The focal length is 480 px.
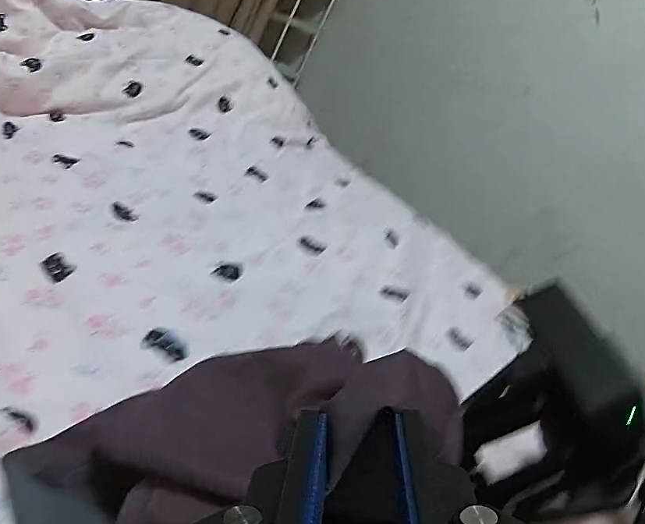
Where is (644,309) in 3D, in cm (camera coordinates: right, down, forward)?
(95.0, 12.1, 118.1)

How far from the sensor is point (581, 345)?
20.1 centimetres

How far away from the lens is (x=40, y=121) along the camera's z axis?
1.913 ft

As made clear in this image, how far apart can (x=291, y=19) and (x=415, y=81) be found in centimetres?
68.0

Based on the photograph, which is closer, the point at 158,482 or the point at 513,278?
the point at 158,482

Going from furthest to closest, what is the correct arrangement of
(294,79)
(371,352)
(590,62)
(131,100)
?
(294,79) → (590,62) → (131,100) → (371,352)

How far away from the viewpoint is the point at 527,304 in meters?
0.233

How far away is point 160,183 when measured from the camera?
22.22 inches

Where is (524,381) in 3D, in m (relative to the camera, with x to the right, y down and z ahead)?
(0.128, 0.074, 0.277)

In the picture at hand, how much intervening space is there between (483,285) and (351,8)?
171.8 centimetres

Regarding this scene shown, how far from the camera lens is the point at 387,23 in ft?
5.944

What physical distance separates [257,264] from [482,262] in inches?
48.52

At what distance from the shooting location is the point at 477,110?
1553 millimetres

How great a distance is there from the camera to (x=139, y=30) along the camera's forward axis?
0.752m

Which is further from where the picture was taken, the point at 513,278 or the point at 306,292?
the point at 513,278

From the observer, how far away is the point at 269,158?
0.779m

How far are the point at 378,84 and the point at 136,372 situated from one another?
1.774 m

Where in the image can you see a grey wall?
(623, 151)
